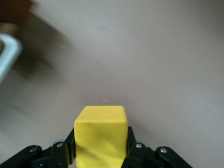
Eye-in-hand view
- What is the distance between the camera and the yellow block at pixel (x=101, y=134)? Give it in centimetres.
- Approx. 13.3 centimetres.
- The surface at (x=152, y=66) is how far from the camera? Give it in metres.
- Approx. 0.386 metres.
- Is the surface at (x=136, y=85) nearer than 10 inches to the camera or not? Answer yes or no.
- No.
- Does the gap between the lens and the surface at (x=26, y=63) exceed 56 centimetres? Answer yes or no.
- No.
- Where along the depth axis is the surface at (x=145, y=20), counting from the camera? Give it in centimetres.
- Approx. 37.5 centimetres.
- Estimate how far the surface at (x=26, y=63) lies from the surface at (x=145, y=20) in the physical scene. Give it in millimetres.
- Approx. 368 millimetres.
